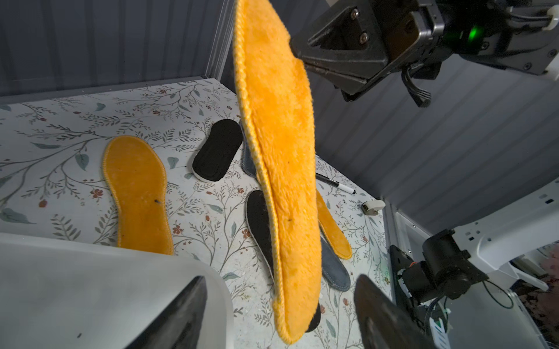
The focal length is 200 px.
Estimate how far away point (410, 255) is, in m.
0.540
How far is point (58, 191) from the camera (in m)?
0.248
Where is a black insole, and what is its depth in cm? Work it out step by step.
Pixel: (214, 156)
Endpoints: (205, 142), (233, 157)
Span in pixels = sqrt((233 - 205)^2 + (157 - 142)^2) = 32 px
Physical span ≈ 6.6 cm
Depth = focal length * physical span / span in pixels = 200 * 6.6 / 32 = 41.2 cm
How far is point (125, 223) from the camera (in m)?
0.250
